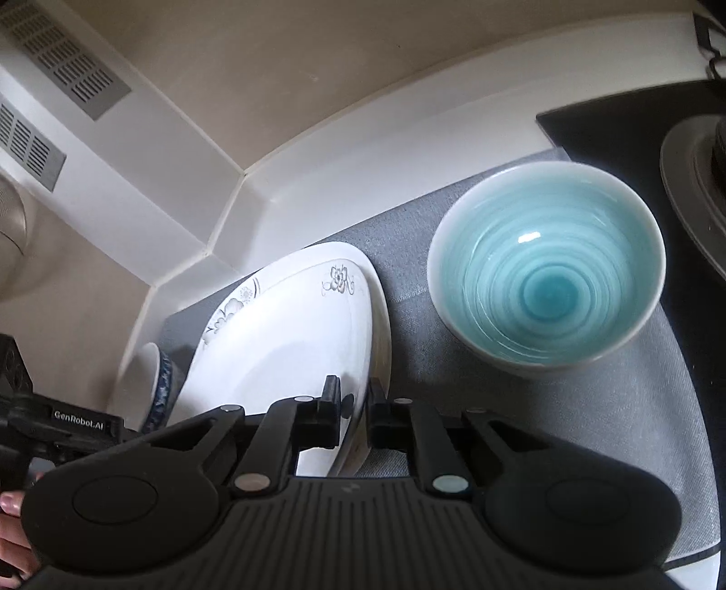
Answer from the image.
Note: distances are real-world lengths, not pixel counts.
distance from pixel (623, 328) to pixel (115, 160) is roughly 44.0cm
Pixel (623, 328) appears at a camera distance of 11.5cm.
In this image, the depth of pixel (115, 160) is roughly 27.0cm.
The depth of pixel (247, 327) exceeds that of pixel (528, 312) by 6.9cm.
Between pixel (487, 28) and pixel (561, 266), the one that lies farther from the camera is pixel (487, 28).
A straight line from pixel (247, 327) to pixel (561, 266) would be 22.0cm long.
